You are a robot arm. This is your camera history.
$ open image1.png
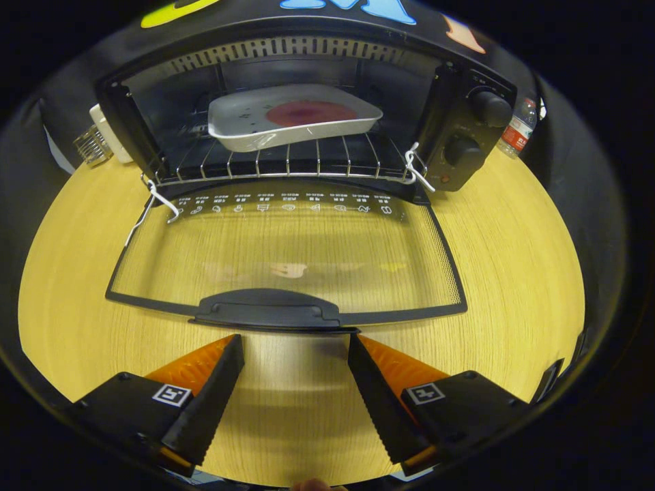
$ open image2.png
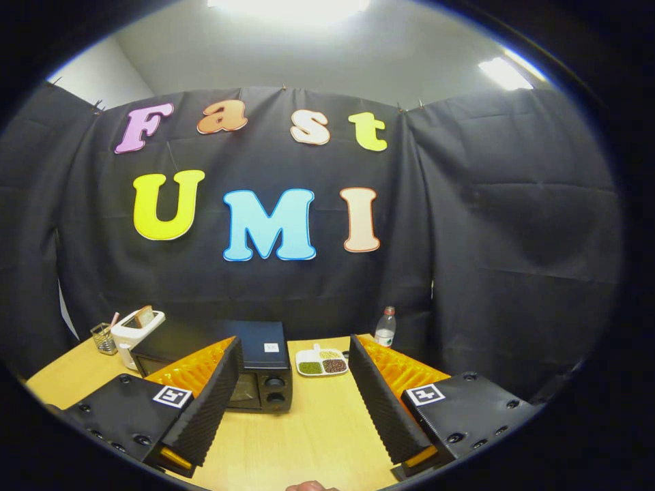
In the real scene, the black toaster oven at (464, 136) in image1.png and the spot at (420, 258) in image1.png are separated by 13.2 centimeters, point to point.
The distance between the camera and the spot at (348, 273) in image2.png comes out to 89.9 centimeters.
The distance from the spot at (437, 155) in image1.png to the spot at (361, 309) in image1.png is 16.2 centimeters.
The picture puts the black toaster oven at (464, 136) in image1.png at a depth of 13.5 centimeters.
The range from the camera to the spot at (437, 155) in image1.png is 16.2 centimeters.
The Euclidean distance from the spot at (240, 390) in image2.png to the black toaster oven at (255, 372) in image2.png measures 8.4 centimeters.
